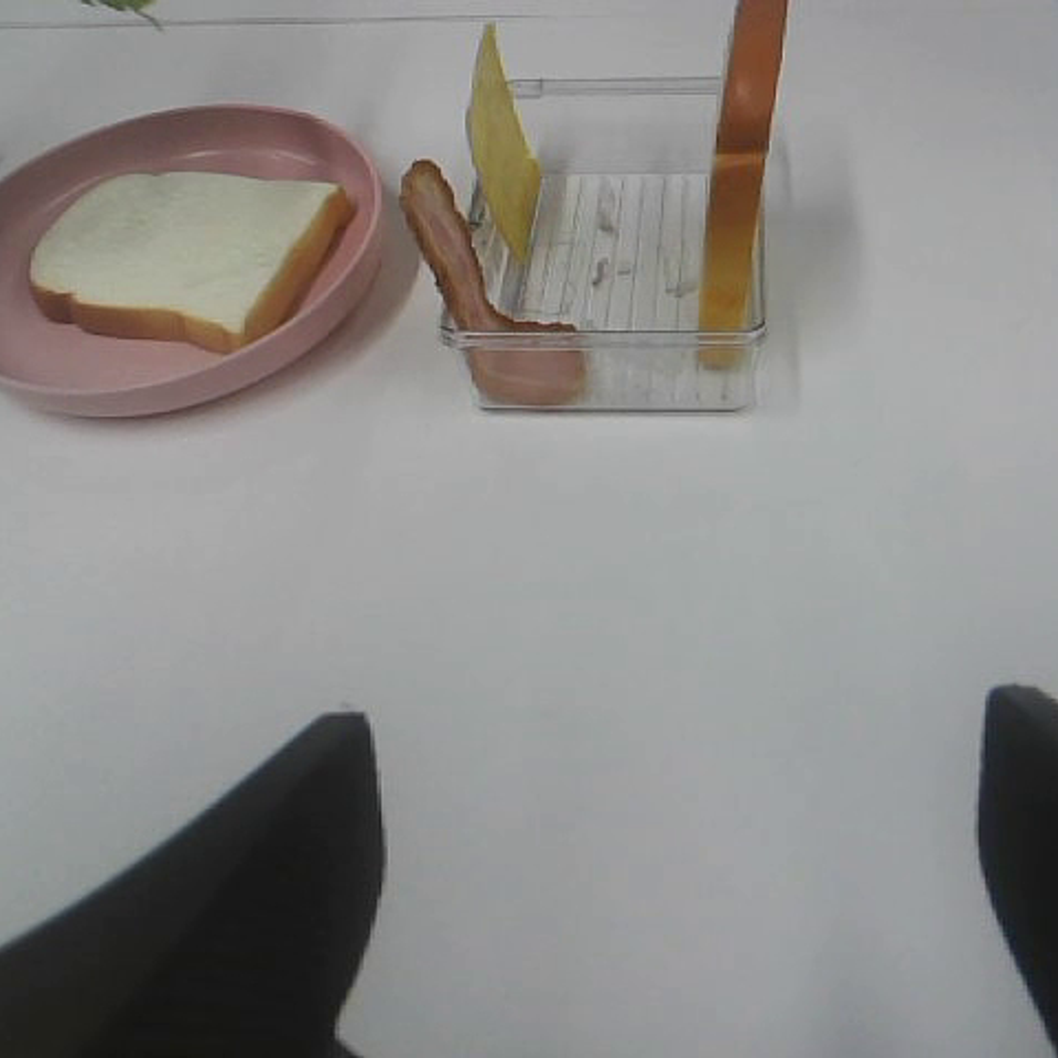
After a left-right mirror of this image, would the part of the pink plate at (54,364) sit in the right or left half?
right

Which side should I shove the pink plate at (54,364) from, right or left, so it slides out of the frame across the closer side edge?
right

